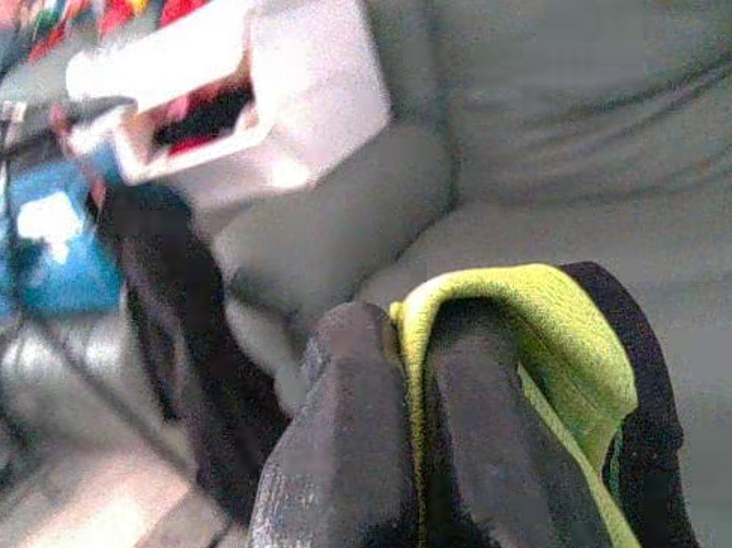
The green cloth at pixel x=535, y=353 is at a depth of nine centimetres.
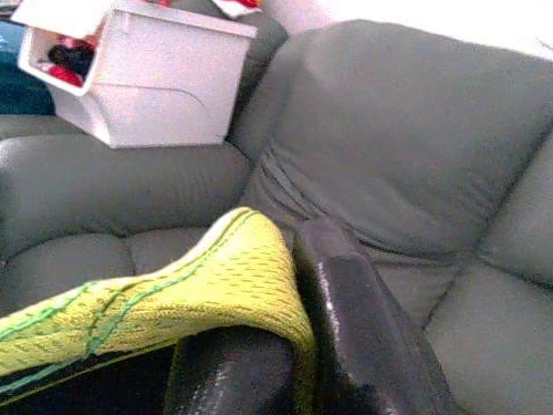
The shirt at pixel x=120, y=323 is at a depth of six centimetres.
